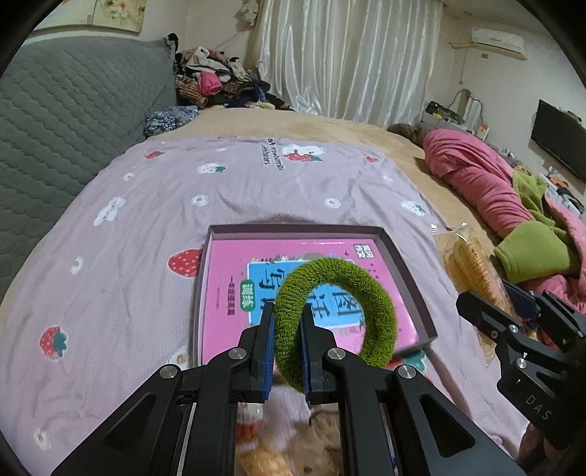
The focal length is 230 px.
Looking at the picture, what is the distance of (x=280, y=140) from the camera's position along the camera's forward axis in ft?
2.41

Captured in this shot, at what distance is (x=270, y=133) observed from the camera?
33.00 inches

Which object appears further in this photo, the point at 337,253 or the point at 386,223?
the point at 386,223

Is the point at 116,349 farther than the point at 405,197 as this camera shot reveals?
No

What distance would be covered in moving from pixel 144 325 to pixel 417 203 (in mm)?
665

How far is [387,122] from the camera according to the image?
2.36 m

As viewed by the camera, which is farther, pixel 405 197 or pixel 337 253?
pixel 405 197

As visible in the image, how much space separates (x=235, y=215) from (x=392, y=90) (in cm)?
285.9

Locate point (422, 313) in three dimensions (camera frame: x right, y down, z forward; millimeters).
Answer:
(193, 91, 281)

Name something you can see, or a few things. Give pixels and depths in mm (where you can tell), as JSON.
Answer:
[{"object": "shallow dark tray", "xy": [403, 281], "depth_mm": 332}, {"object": "grey headboard", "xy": [55, 121]}, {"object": "strawberry-print sheet", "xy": [110, 256], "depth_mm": 293}, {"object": "fuzzy green hair ring", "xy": [341, 315]}, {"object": "bread pack", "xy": [473, 271], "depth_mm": 114}, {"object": "pink book", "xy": [227, 293], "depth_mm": 294}]

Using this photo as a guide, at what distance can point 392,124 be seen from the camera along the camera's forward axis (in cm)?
238.2

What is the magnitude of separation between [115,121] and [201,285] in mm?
855

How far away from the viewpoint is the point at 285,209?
1.397ft

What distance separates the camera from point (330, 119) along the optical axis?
4.118 ft

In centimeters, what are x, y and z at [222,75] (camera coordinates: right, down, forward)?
(-50.2, -131.0, 126.4)

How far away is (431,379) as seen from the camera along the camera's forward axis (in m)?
0.22

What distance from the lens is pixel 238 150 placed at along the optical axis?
0.62 m

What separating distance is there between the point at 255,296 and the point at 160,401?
0.25 m
